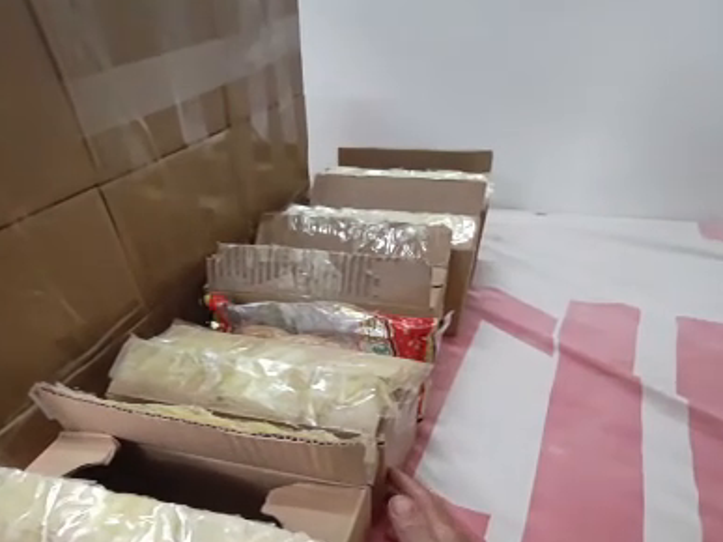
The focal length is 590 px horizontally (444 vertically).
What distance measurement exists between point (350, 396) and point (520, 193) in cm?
82.7

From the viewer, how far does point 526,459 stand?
1.633 ft

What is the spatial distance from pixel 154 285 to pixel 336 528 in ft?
1.14

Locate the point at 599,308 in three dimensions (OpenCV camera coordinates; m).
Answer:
(0.295, 0.066, 0.757)

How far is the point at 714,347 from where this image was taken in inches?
26.43

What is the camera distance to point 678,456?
1.637 feet

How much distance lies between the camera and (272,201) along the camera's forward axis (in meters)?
0.75

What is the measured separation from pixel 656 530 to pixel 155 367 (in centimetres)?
42.2

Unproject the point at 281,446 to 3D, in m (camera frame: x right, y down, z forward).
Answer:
(-0.044, 0.123, 0.297)

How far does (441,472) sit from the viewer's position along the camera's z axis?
1.561 ft

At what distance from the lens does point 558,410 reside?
0.57m

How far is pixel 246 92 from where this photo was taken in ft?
2.12

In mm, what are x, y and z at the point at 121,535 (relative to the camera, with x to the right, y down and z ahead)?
(-120, 169, 254)

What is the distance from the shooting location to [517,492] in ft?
1.50

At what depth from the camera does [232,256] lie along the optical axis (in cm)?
54.6
